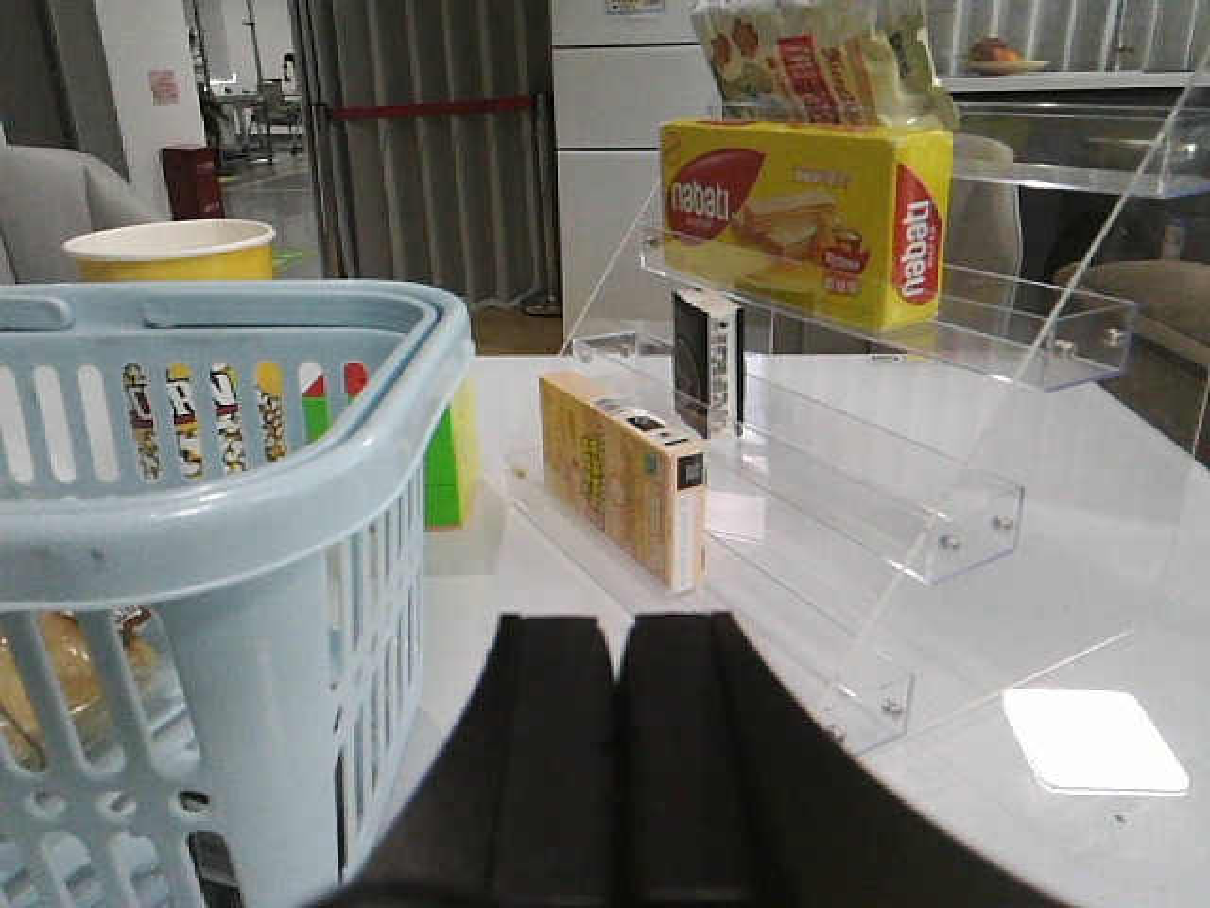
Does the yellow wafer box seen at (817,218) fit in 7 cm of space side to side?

nope

